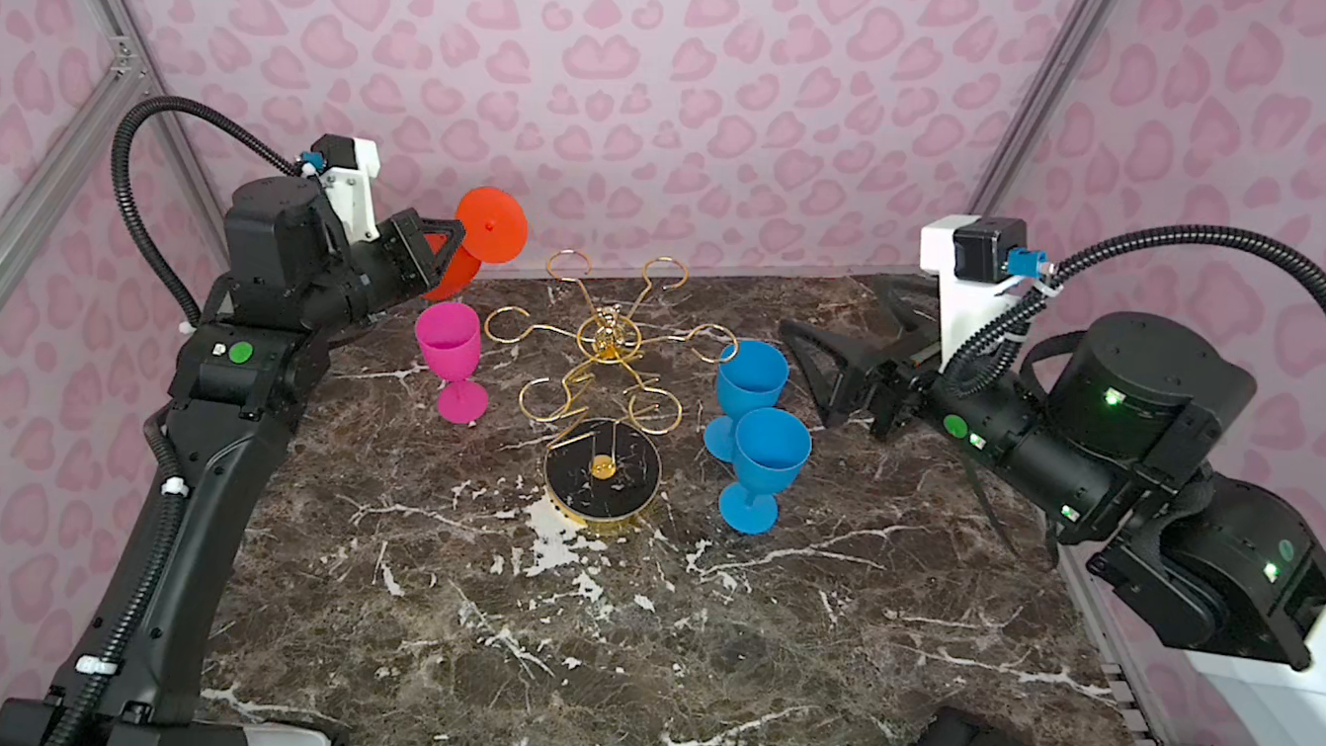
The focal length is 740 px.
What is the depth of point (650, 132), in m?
1.065
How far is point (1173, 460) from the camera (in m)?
0.359
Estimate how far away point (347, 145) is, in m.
0.607
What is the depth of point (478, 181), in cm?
112.9
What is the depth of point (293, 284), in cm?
51.4
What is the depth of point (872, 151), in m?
1.103
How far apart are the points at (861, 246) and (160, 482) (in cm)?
110.6
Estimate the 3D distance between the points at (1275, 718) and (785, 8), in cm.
83.1
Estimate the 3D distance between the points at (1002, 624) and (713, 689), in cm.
35.3
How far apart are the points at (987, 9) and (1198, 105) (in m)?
0.259
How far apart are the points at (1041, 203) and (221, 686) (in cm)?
123.0
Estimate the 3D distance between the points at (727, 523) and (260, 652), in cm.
58.2
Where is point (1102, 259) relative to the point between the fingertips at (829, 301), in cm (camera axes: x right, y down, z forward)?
9.1, -1.5, -14.8
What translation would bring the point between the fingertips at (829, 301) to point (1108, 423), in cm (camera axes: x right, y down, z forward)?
7.3, 6.8, -17.5
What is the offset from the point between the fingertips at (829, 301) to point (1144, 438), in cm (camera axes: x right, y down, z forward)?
8.9, 7.5, -17.8
